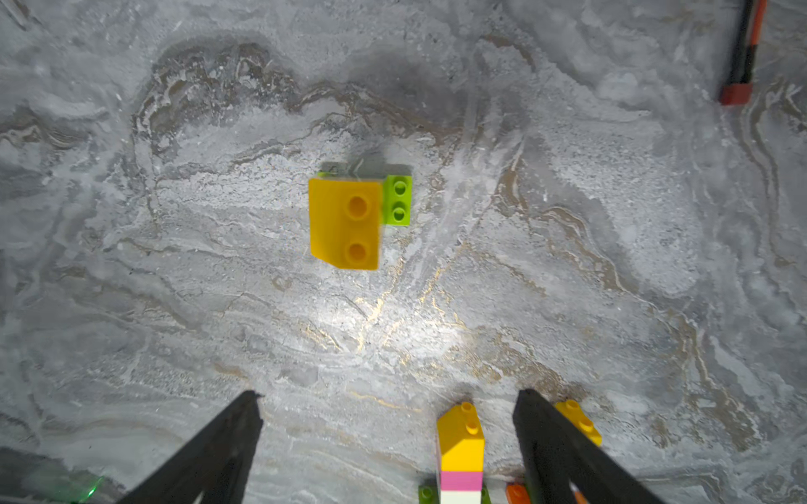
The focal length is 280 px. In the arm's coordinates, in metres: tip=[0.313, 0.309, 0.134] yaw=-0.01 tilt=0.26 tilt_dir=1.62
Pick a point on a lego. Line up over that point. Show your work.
Lego: pixel (343, 202)
Spot straight below the gripper: (395, 283)
Offset right in the picture ≈ -0.019 m
Offset up in the picture ≈ 0.063 m
Picture right, in the arm's axes = (cos(yaw), sin(yaw)) = (cos(-0.01), sin(-0.01)) = (1.000, -0.010)
Picture up, in the arm's axes = (-sin(yaw), cos(yaw)) = (0.010, 1.000)
Move = offset right * picture right + offset up * picture up = -0.019 * (1.000, -0.010) + 0.063 * (0.010, 1.000) = (-0.018, 0.063) m
New position = tip + move = (0.313, 0.309) + (-0.018, 0.063) = (0.295, 0.372) m
Distance to move = sqrt((-0.018)^2 + 0.063^2) = 0.066 m
Lined up already (within 0.02 m)? 0.066 >= 0.02, so no
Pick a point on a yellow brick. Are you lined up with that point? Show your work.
Yellow brick: pixel (460, 438)
Spot straight below the gripper: (395, 283)
Offset right in the picture ≈ 0.051 m
Offset up in the picture ≈ -0.105 m
Picture right, in the arm's axes = (cos(yaw), sin(yaw)) = (cos(-0.01), sin(-0.01)) = (1.000, -0.010)
Picture up, in the arm's axes = (-sin(yaw), cos(yaw)) = (0.010, 1.000)
Move = offset right * picture right + offset up * picture up = 0.051 * (1.000, -0.010) + (-0.105) * (0.010, 1.000) = (0.050, -0.106) m
New position = tip + move = (0.313, 0.309) + (0.050, -0.106) = (0.363, 0.203) m
Distance to move = sqrt(0.050^2 + (-0.106)^2) = 0.117 m
Lined up (within 0.02 m)? 0.117 >= 0.02, so no
